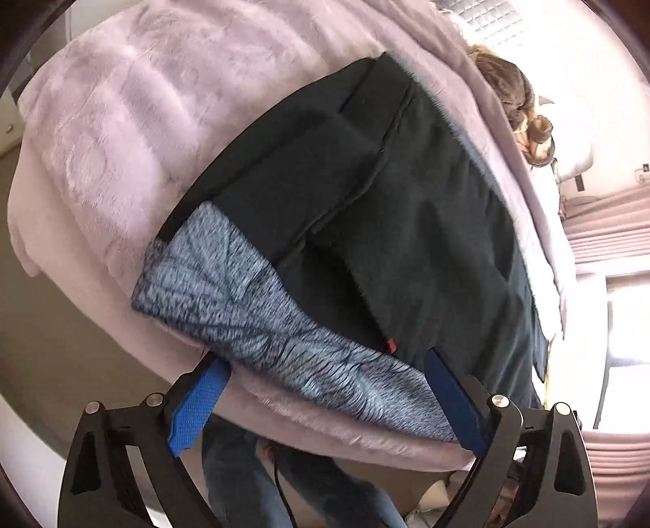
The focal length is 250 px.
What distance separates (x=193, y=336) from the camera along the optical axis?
0.279 feet

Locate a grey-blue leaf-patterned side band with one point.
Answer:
(244, 309)

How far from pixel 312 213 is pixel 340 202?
0.061ft

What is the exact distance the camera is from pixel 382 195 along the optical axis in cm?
14.6

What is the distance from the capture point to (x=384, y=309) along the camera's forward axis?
0.462ft

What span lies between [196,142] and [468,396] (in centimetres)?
16.2

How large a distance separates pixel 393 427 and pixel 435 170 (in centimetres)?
21.3

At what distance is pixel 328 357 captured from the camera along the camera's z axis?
11.3 centimetres

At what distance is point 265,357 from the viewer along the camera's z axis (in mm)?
96

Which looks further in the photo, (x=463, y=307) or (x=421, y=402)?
(x=463, y=307)

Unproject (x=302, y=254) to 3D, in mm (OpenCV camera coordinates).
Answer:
(-11, -11, 122)

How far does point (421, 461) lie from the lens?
143 mm

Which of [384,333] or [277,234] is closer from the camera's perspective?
[277,234]

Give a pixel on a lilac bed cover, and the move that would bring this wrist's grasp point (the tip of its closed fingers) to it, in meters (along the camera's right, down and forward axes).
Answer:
(142, 122), offset (-0.095, -0.115, -0.045)

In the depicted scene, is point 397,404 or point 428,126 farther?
point 428,126

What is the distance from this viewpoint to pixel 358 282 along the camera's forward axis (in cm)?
13.2

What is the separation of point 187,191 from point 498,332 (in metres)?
0.251

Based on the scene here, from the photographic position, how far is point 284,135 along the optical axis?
0.124 meters

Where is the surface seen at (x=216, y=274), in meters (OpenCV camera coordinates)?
(-0.042, -0.001, 0.091)
